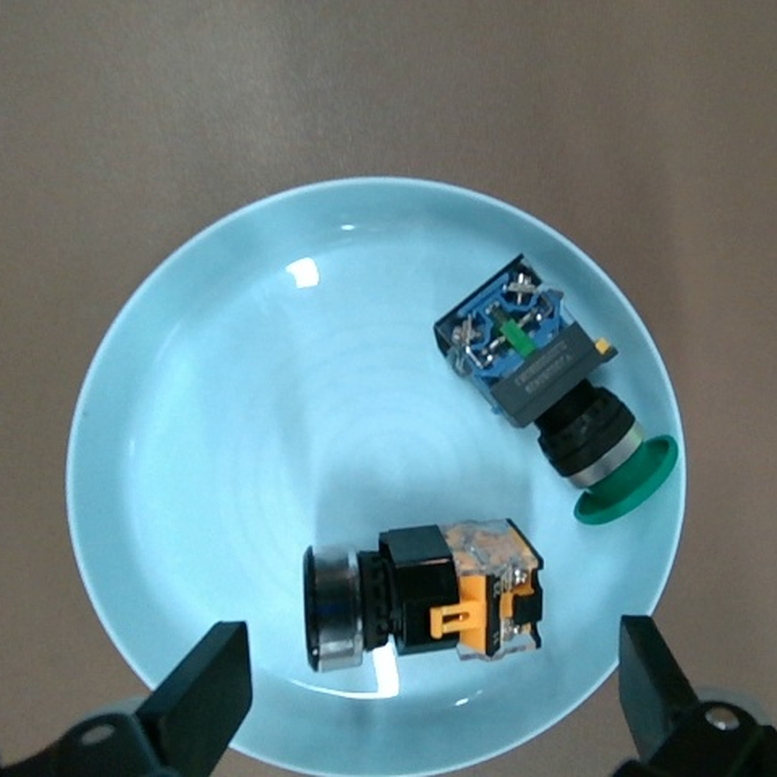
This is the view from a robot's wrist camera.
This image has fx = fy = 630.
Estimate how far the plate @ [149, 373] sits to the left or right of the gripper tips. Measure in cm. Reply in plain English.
For the fingers to line up with the plate @ [149, 373], the hand should shift 8.9 cm left.

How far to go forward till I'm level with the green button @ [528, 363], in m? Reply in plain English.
Along the tool axis, the green button @ [528, 363] sits beyond the tool tip by 0.017 m.

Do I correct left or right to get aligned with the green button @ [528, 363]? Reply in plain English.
Aligning the TCP with the green button @ [528, 363] requires a shift to the right.

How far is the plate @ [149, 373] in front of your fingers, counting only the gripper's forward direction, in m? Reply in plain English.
Moving straight along its axis, the tool tip reaches the level of the plate @ [149, 373] after 0.030 m.

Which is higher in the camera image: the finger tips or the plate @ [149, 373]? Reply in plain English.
The plate @ [149, 373] is higher in the camera image.

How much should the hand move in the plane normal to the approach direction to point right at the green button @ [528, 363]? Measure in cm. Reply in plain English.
To center the green button @ [528, 363] on the tool axis, the gripper moves 2.4 cm right and 7.0 cm up.

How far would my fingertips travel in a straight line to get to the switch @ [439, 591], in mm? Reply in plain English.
Right now, the switch @ [439, 591] is 11 mm from the gripper tips.

